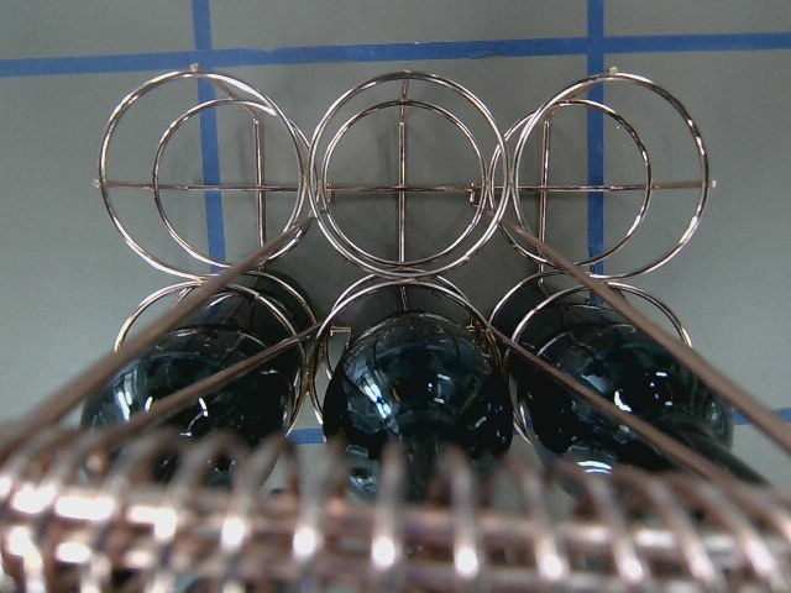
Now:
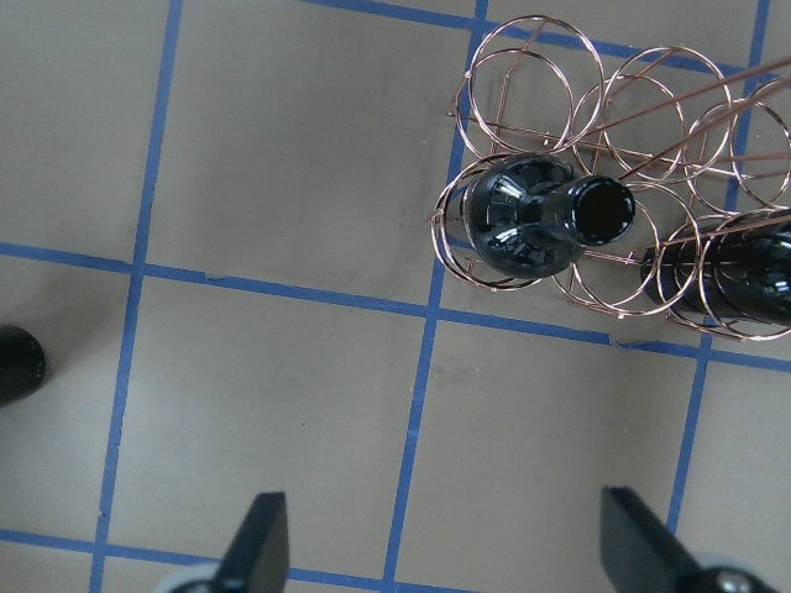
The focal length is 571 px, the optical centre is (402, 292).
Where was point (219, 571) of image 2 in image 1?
on the gripper
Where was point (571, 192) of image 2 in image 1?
moved
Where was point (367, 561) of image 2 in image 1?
out of view
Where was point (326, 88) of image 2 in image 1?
[26, 184]
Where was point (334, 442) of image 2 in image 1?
out of view
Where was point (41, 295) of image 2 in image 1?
out of view
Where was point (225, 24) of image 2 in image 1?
out of view
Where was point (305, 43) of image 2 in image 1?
out of view
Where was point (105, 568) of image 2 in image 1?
out of view
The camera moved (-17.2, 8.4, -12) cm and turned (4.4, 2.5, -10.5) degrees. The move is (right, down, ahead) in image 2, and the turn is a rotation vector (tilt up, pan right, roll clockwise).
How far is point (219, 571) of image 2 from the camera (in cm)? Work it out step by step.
In image 1: it moves with the camera, so can't triangulate
Depth by eye ≈ 11.2 cm
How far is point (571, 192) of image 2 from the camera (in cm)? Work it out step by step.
In image 1: it moved, so can't triangulate
Depth by eye ≈ 22.7 cm
